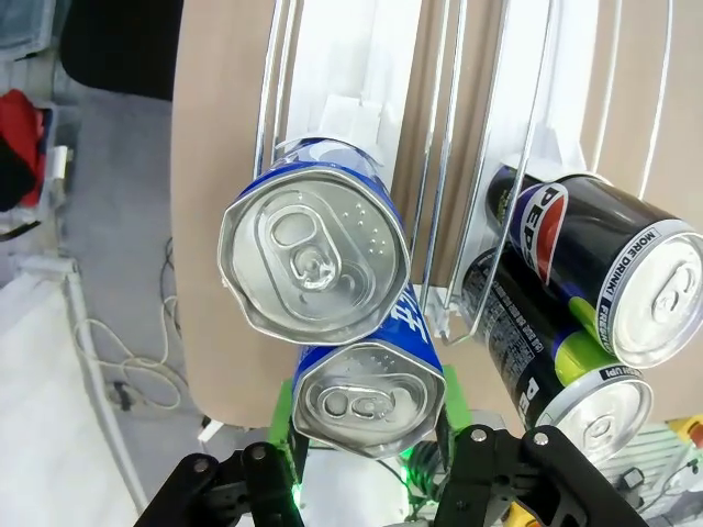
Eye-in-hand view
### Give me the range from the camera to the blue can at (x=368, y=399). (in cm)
12.2

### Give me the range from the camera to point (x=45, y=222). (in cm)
112.6

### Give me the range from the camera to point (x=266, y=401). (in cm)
31.0

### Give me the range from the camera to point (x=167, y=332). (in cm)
132.2

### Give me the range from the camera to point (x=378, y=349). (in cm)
12.0

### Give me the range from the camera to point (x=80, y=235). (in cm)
116.4

